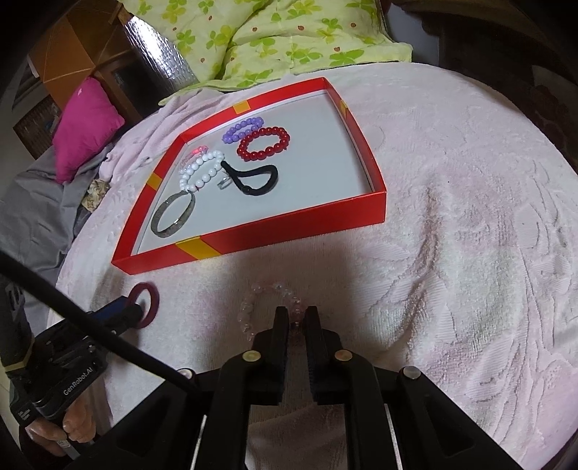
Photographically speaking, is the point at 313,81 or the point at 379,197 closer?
the point at 379,197

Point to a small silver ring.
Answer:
(224, 184)

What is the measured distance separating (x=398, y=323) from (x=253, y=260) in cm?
10.5

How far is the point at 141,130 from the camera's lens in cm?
46.3

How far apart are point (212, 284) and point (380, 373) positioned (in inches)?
5.13

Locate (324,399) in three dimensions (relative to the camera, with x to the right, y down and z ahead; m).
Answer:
(0.011, 0.050, 0.065)

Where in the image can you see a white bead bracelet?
(202, 169)

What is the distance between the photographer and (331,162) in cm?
18.2

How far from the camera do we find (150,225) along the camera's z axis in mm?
232

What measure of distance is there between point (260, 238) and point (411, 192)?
4.70 inches

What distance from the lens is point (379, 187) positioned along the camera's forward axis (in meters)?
0.132

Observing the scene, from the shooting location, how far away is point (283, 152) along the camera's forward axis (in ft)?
0.684

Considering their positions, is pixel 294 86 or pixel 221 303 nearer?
pixel 221 303

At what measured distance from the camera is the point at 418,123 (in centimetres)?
19.1

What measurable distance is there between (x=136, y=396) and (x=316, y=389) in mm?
186

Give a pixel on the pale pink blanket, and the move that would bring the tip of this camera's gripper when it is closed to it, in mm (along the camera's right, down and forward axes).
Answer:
(451, 216), offset (113, -64, 0)

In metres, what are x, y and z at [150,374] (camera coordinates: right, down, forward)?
(-0.121, 0.101, 0.140)

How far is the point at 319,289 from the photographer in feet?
0.436

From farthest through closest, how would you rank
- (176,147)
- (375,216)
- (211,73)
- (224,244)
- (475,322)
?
(211,73)
(176,147)
(224,244)
(375,216)
(475,322)

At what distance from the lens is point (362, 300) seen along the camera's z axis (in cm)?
12.1
